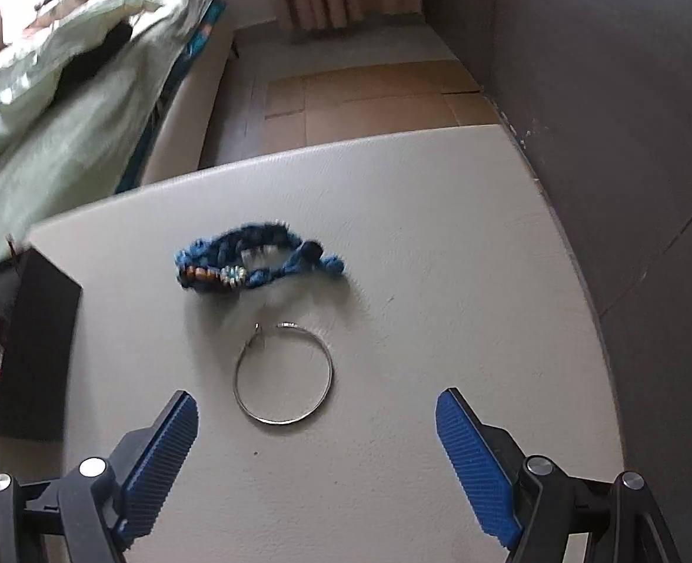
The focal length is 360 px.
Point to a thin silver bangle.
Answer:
(283, 374)

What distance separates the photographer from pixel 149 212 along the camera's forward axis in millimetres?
245

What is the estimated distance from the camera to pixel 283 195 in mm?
231

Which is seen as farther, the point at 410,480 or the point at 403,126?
the point at 403,126

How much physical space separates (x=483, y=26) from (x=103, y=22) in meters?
0.977

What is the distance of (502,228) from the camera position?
19.5 cm

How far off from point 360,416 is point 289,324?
0.196 feet

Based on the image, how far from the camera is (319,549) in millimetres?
128

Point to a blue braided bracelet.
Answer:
[256,260]

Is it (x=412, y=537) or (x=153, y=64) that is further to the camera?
(x=153, y=64)

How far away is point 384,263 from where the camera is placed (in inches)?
7.70

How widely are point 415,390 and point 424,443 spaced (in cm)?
2.5

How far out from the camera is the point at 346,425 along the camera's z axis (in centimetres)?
15.7

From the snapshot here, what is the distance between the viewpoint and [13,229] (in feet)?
0.941

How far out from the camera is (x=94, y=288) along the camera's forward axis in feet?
0.711

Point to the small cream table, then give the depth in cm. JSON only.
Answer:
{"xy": [373, 510], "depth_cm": 13.5}

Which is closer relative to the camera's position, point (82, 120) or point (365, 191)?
point (365, 191)

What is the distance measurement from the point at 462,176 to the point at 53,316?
11.15 inches

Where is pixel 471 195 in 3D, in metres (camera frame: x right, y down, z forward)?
(0.077, -0.053, 0.209)

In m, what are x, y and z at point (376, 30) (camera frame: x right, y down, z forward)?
(0.155, -1.090, 1.296)
